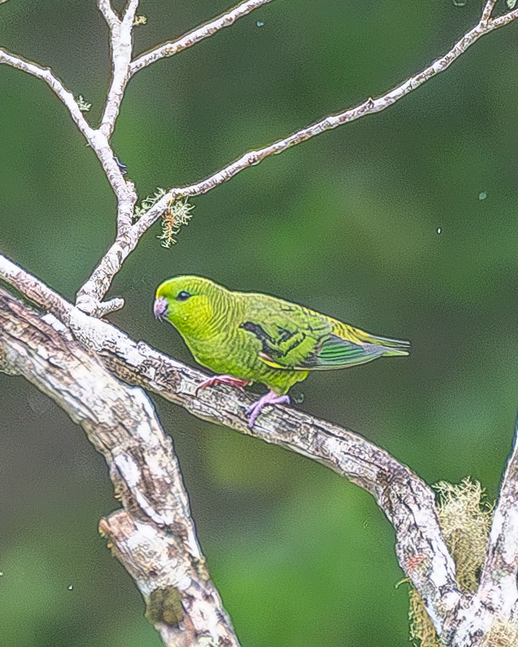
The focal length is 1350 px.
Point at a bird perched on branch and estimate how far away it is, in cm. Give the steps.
Location: (262, 338)
Opposite edges: (155, 313), (406, 354)
Size in pixels = sqrt((406 - 155)^2 + (354 - 313)^2) = 254 px
True size ≈ 16.0 cm
Depth = focal length * true size / size in pixels = 1350 * 16.0 / 254 = 85.0 cm
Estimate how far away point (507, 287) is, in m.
0.946
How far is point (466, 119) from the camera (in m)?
0.942
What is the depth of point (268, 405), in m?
0.862
